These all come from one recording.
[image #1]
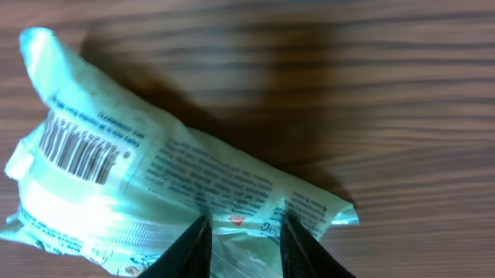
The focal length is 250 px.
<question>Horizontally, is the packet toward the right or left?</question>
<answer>left</answer>
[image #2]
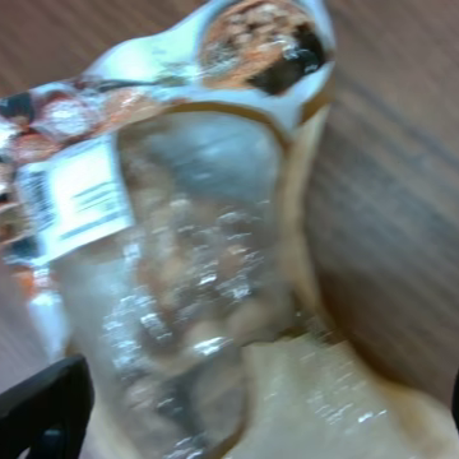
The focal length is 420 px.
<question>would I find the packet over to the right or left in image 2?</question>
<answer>left</answer>
